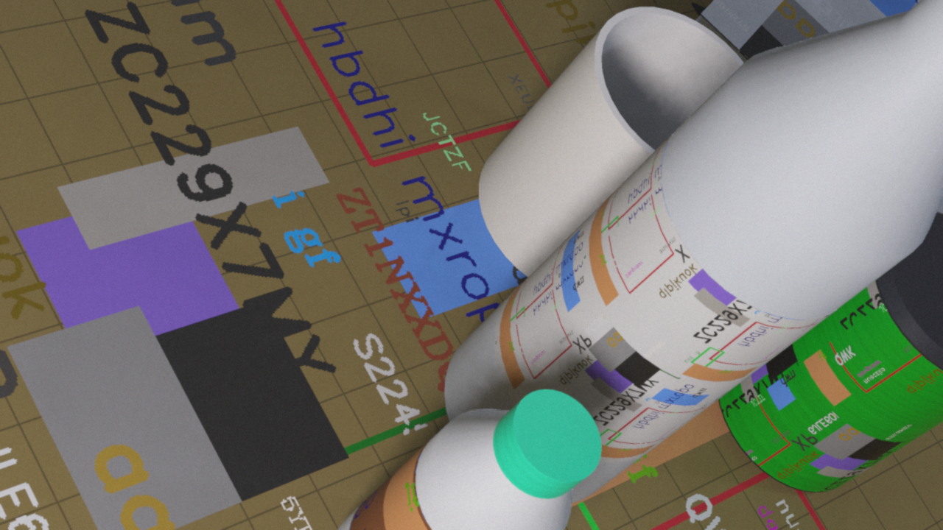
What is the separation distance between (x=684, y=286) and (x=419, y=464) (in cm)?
9.9

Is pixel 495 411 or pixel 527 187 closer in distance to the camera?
pixel 495 411

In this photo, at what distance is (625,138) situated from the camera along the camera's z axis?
0.62m

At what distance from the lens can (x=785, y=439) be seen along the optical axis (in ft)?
2.22

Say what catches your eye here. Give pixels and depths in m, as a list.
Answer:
- bottle (491, 471): 0.516 m

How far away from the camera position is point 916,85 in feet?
1.55

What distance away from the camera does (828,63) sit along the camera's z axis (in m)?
0.49

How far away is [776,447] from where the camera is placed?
682 millimetres

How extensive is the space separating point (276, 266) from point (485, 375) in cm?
8.9

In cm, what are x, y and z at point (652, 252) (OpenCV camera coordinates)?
(5.6, -0.4, 53.6)

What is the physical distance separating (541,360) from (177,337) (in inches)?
5.00

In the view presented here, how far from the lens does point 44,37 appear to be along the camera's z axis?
640 mm

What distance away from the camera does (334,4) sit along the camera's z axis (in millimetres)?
717

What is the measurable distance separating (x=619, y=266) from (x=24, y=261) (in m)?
0.20

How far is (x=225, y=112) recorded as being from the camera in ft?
2.17

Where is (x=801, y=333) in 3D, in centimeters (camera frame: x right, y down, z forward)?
(10.4, 2.2, 54.7)

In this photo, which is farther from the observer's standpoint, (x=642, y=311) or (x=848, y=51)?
(x=642, y=311)

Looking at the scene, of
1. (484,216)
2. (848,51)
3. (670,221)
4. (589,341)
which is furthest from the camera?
(484,216)
